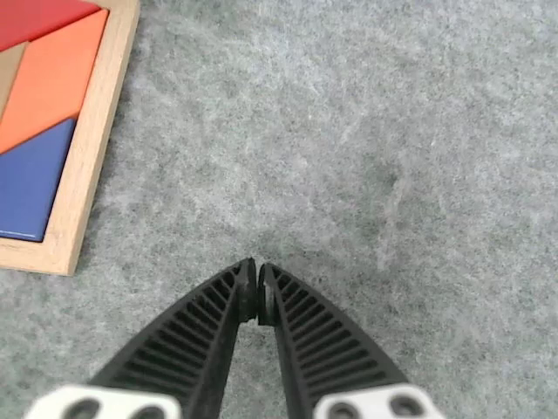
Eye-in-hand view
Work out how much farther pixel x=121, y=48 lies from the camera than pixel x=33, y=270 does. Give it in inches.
0.9 inches.
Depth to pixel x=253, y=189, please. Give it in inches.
6.7 inches.
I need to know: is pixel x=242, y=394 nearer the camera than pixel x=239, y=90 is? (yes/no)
Yes.
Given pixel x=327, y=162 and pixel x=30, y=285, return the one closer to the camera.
Pixel x=30, y=285.
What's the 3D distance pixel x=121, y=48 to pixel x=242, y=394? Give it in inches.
5.7 inches.
